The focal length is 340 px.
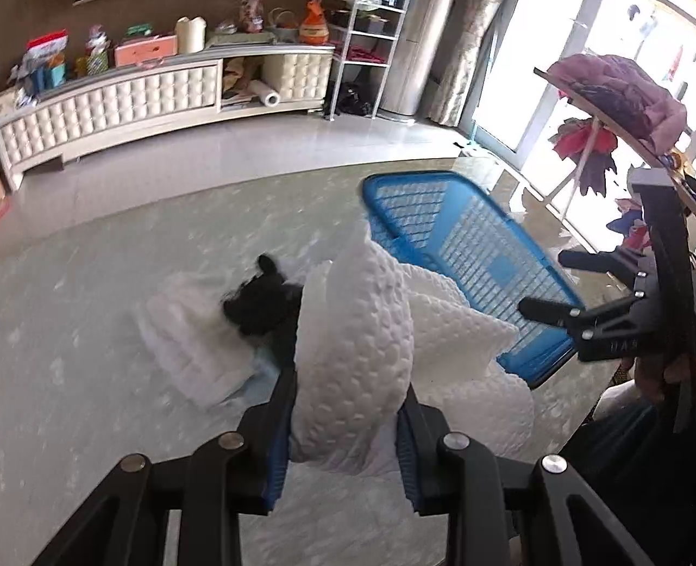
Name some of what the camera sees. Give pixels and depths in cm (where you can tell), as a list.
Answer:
- folded white cloth (179,340): 30.0 cm
- clothes rack (591,149): 76.3 cm
- white quilted cloth (358,340): 9.3 cm
- marble table (65,361): 26.3 cm
- black plush toy (261,302): 31.8 cm
- blue mesh basket (472,247)

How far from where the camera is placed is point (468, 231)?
16.78 inches

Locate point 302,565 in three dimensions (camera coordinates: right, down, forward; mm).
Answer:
(-37, 245, 210)

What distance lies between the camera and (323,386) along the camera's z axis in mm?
91

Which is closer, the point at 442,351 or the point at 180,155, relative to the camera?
the point at 442,351

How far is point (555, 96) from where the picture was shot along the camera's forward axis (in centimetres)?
142.0

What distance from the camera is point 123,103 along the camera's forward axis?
3.399 ft

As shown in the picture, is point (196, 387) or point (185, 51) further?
point (185, 51)

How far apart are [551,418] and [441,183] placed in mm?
342

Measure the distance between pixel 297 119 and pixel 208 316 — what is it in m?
1.59

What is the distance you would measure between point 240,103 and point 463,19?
4.631ft

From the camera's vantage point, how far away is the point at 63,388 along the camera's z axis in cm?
24.5

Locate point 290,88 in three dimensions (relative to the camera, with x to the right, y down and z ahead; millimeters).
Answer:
(-288, -1002, 1494)

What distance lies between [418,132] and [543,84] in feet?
2.87

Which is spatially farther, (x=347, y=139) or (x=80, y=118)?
(x=347, y=139)

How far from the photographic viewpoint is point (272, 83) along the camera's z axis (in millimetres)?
1500

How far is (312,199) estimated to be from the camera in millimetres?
513

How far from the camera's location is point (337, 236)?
0.47 m
